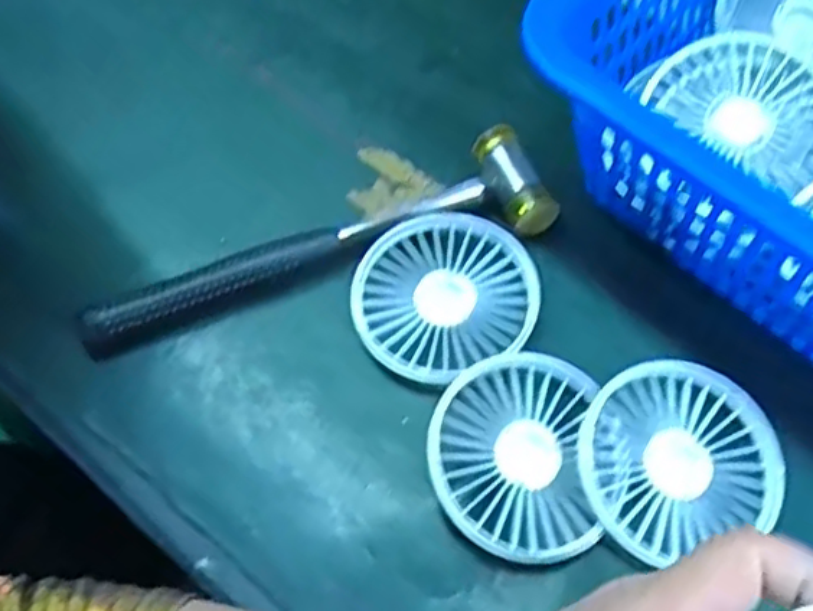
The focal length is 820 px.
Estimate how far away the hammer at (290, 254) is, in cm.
42.3
